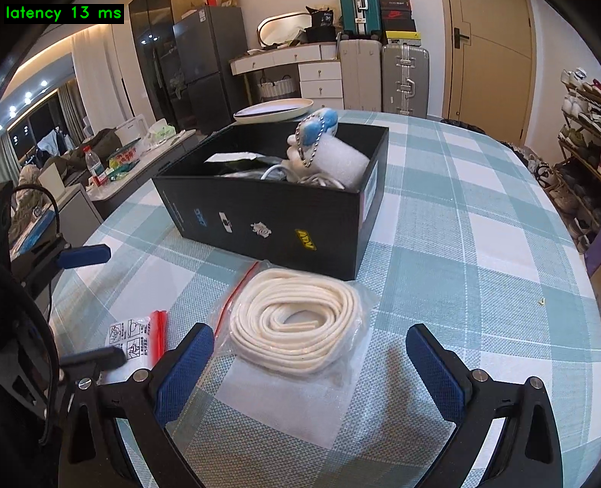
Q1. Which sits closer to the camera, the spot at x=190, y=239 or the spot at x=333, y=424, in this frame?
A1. The spot at x=333, y=424.

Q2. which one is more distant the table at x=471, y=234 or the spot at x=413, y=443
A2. The table at x=471, y=234.

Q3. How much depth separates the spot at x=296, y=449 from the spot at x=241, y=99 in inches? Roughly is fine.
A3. Approx. 73 inches.

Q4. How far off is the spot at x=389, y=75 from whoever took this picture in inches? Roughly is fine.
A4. Approx. 50 inches.

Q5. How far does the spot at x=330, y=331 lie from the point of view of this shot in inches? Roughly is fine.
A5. Approx. 4 inches.

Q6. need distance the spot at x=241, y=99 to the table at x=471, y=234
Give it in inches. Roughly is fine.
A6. Approx. 94 inches.

